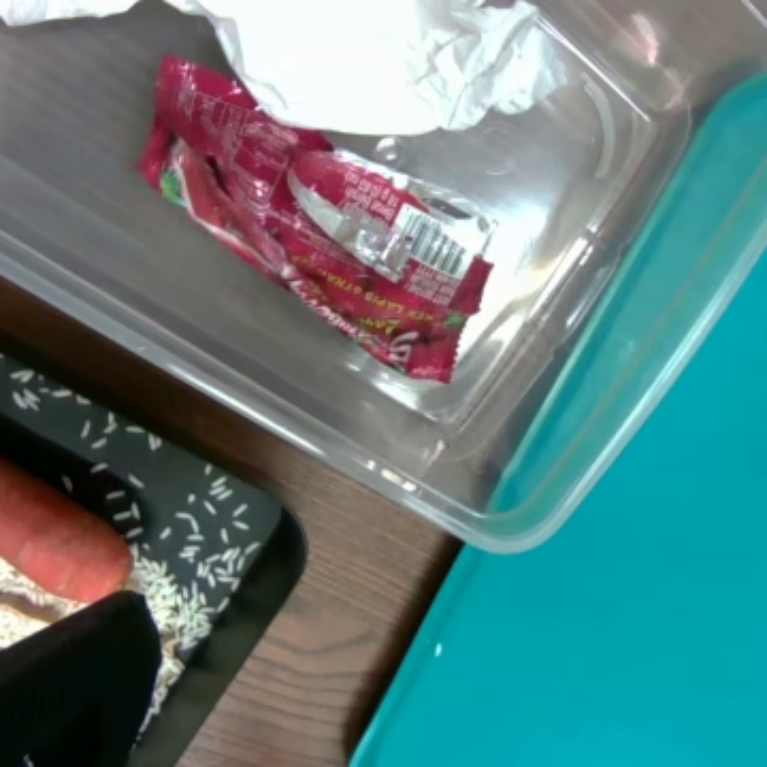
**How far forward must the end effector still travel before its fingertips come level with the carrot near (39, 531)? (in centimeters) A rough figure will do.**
around 12 centimeters

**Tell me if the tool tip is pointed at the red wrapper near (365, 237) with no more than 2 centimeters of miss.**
nope

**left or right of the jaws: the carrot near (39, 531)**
left

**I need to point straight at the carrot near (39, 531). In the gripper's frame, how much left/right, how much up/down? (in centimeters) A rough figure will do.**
left: 16 centimeters / down: 8 centimeters

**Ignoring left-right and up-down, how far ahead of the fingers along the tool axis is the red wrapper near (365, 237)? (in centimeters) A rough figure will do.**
around 19 centimeters

